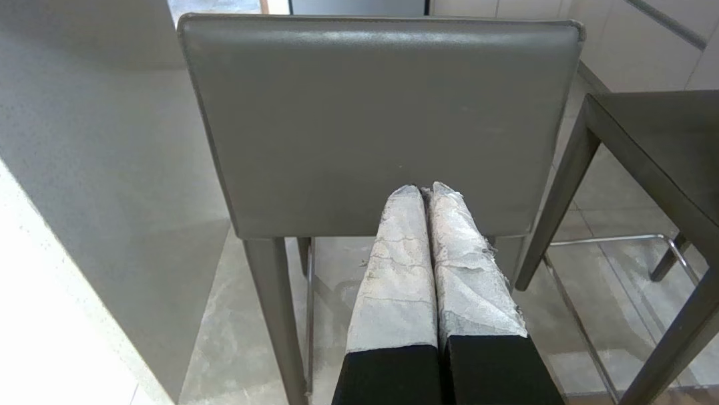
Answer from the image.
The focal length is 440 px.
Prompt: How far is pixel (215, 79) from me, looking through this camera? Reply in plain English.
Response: The camera depth at pixel (215, 79) is 42.3 centimetres.

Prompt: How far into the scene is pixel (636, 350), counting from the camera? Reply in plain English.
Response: The distance from the camera to pixel (636, 350) is 100.0 centimetres.

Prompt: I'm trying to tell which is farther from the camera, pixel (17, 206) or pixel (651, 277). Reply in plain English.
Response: Of the two, pixel (17, 206) and pixel (651, 277), the farther is pixel (651, 277).

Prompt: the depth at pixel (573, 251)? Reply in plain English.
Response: Measured from the camera, pixel (573, 251) is 125.3 centimetres away.

